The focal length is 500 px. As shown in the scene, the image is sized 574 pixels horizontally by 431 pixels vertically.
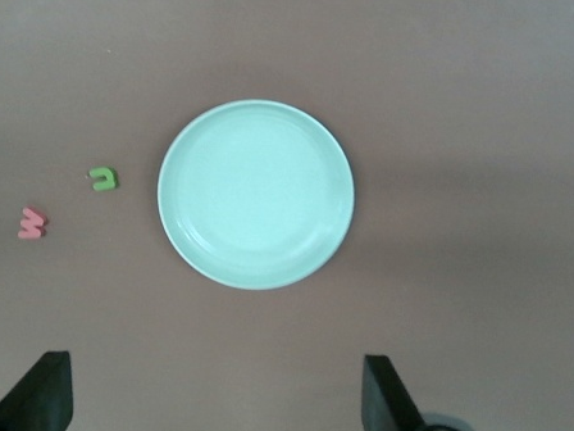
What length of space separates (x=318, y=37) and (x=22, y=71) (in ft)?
0.98

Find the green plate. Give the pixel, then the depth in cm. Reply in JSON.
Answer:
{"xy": [254, 194], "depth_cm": 52.0}

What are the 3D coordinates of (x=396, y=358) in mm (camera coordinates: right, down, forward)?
(126, 165, 593)

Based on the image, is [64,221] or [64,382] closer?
[64,382]

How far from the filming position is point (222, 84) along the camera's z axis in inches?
19.23

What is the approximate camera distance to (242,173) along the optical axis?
0.51 meters

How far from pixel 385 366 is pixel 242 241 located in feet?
1.32

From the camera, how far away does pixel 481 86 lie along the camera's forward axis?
0.50 metres

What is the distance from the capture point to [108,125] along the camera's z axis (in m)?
0.50

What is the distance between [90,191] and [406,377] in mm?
419

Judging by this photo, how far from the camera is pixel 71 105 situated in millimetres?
488

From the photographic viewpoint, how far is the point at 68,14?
1.511 ft

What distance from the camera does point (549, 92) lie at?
1.664ft

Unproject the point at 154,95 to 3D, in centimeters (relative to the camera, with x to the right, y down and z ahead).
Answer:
(-13.5, -12.2, 48.9)

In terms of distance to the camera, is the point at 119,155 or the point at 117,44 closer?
the point at 117,44

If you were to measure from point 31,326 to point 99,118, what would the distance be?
260 mm

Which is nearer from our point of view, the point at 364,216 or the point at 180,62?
the point at 180,62

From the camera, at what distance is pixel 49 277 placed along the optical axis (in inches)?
21.46
